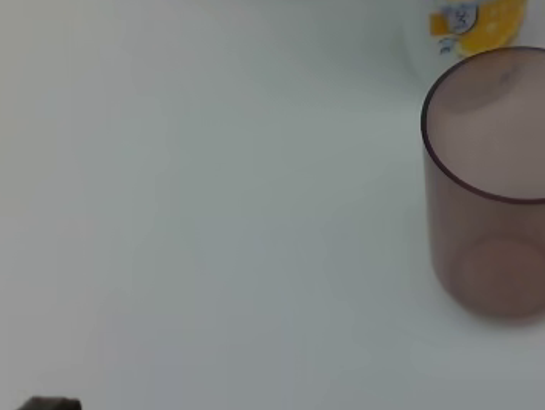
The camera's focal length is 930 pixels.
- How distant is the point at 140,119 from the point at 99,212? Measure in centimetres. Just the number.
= 5.7
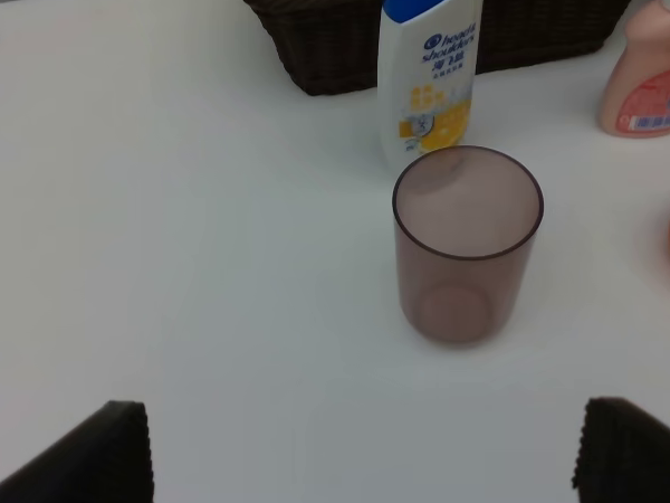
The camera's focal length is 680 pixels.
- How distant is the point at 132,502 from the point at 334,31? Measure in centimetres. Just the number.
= 39.6
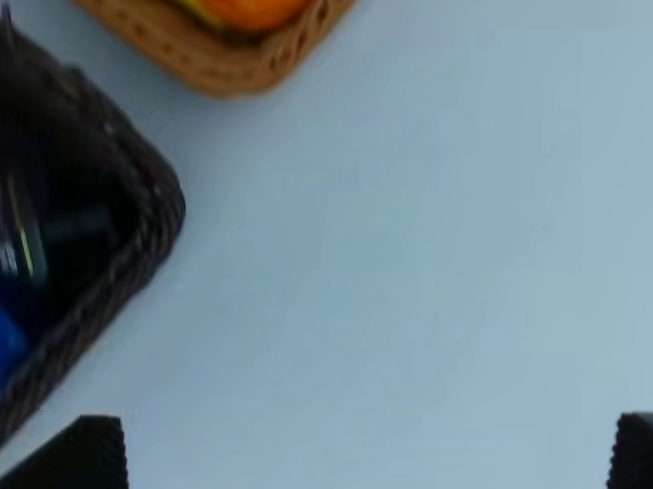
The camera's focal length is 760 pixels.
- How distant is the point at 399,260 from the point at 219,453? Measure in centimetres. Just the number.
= 13.2
